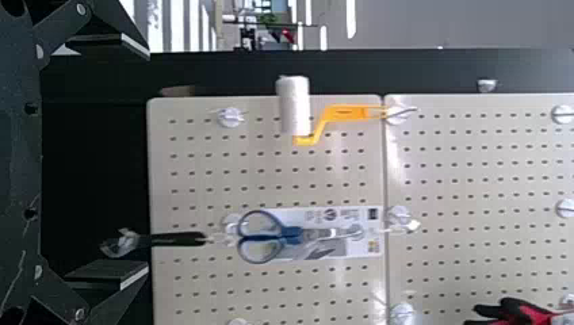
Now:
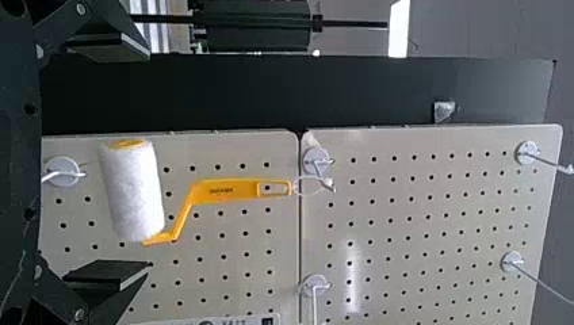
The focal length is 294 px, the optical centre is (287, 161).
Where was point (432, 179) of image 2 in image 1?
[485, 133]
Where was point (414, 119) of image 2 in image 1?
[464, 91]
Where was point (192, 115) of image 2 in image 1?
hidden
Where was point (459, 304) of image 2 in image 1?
[522, 245]
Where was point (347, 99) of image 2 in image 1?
[412, 78]
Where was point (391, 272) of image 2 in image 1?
[460, 210]
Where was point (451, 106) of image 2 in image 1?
[492, 82]
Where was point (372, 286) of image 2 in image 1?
[446, 221]
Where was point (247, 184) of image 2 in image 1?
[359, 109]
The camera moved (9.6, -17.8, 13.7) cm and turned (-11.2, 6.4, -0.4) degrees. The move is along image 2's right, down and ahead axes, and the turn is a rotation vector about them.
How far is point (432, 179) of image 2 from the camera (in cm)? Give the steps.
Match in image 1: (485, 133)
Lens distortion: small
With the camera's turn undone = (485, 133) rotated by (11.2, -6.4, 0.4) degrees = (447, 78)
Parallax in y = 78 - 179 = -101 px
Pixels from centre = 78 - 161 = -83 px
Depth = (focal length * move down - pixels from centre * move ahead) / parallax = (294 * (-17.8) - (-83) * 13.7) / (-101) = (-5233.2 - (-1137.1)) / (-101) = -4096.1 / (-101) = 40.6 cm
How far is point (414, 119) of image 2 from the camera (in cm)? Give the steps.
Match in image 1: (464, 91)
Lens distortion: small
With the camera's turn undone = (464, 91) rotated by (11.2, -6.4, 0.4) degrees = (432, 34)
Parallax in y = 34 - 119 = -85 px
Pixels from centre = 34 - 161 = -127 px
Depth = (focal length * move down - pixels from centre * move ahead) / parallax = (294 * (-17.8) - (-127) * 13.7) / (-85) = (-5233.2 - (-1739.9)) / (-85) = -3493.3 / (-85) = 41.1 cm
